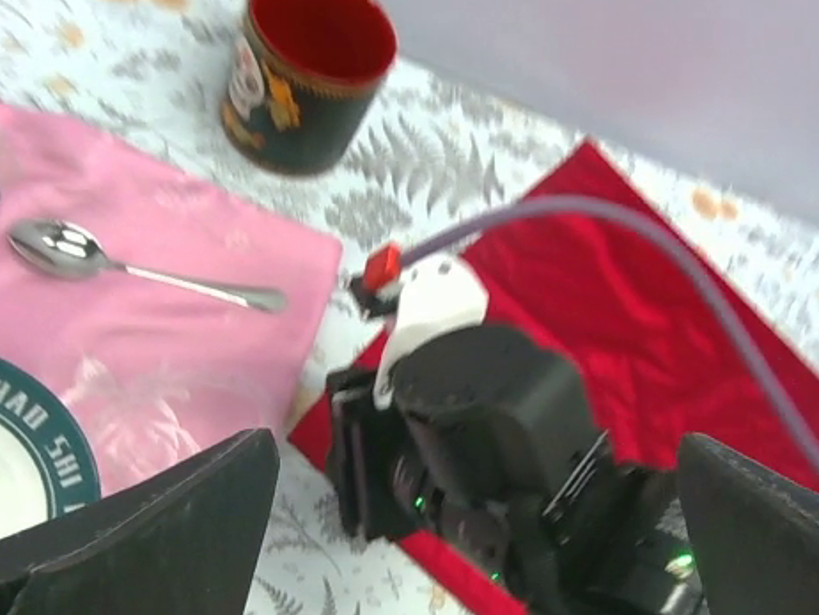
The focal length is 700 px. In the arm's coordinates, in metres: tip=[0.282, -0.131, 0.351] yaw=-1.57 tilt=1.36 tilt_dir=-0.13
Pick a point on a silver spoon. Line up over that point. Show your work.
Silver spoon: pixel (66, 252)
Spot straight below the gripper: (200, 604)
Error right in the picture ≈ -0.116 m
Error up in the picture ≈ 0.195 m
Picture right, in the arm's axes = (cos(yaw), sin(yaw)) = (cos(-1.57), sin(-1.57)) = (0.001, -1.000)
Picture up, in the arm's axes = (-sin(yaw), cos(yaw)) = (1.000, 0.001)
Move = error right × picture right + error up × picture up = -0.116 × (0.001, -1.000) + 0.195 × (1.000, 0.001) = (0.195, 0.116) m
Target = tip + move = (0.282, -0.131) + (0.195, 0.116) = (0.477, -0.015) m
Length of the move = √(0.195² + 0.116²) = 0.227 m
Already lined up (within 0.02 m)? 0.227 ≥ 0.02, so no
